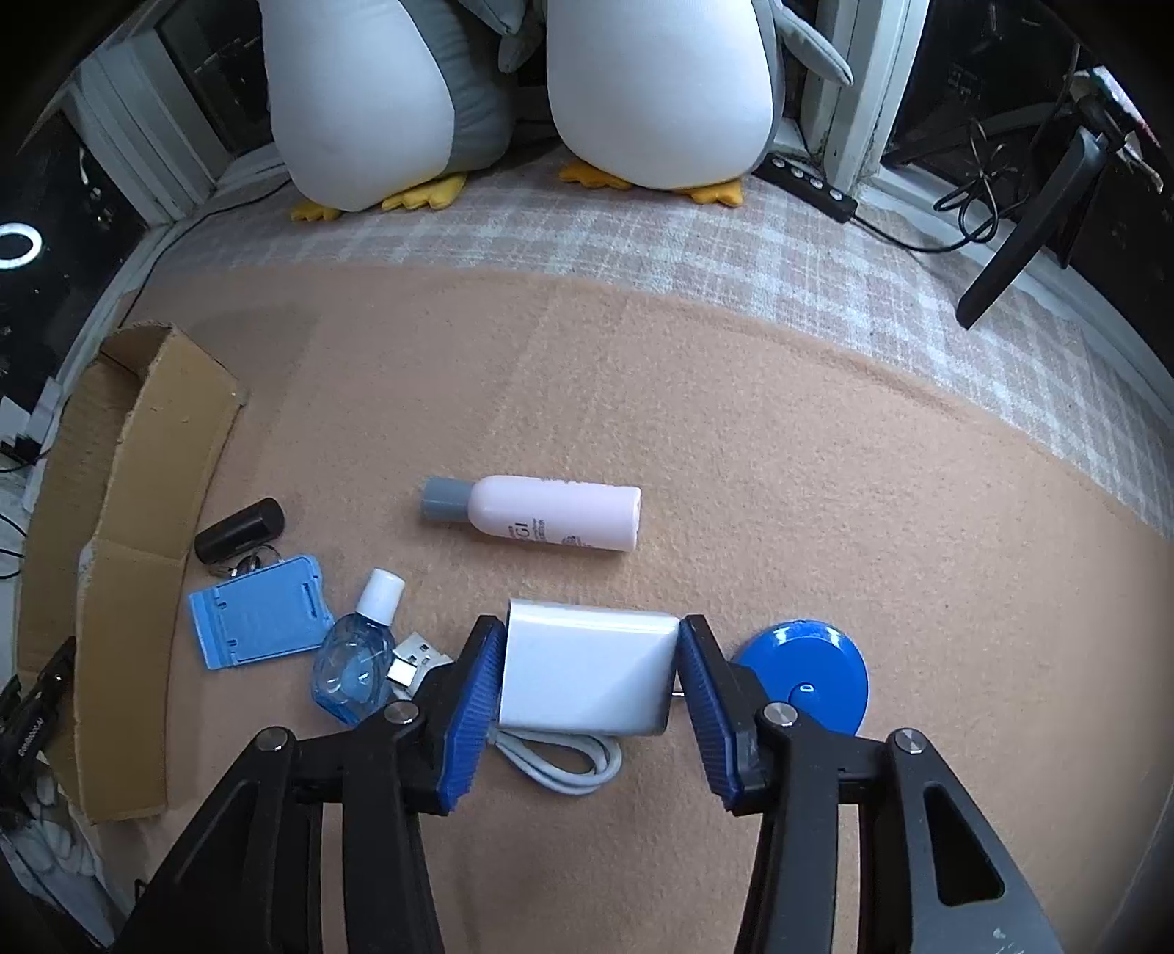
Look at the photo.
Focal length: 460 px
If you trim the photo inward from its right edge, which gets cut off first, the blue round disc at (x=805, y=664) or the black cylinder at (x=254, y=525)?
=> The blue round disc
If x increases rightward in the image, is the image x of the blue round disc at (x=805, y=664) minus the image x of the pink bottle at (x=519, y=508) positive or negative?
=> Positive
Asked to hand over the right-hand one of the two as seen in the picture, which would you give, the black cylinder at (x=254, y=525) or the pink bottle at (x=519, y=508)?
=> The pink bottle
